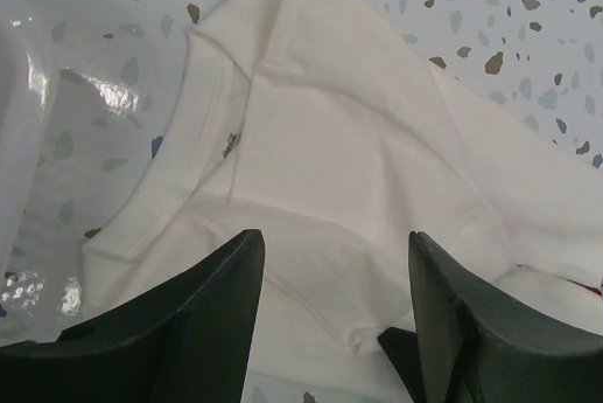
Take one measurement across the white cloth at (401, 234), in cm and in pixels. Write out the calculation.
Physical size: about 26.3 cm
Endpoints: (295, 380), (496, 105)
Size in pixels = sqrt((496 - 295)^2 + (380 - 105)^2) = 341 px
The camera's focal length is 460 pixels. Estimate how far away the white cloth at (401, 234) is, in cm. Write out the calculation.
Depth = focal length * physical size / size in pixels = 460 * 26.3 / 341 = 35.5 cm
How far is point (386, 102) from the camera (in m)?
0.342
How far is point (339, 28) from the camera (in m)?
0.327
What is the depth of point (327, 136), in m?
0.323
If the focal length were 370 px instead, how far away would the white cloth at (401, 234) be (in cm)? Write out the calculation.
Depth = focal length * physical size / size in pixels = 370 * 26.3 / 341 = 28.5 cm
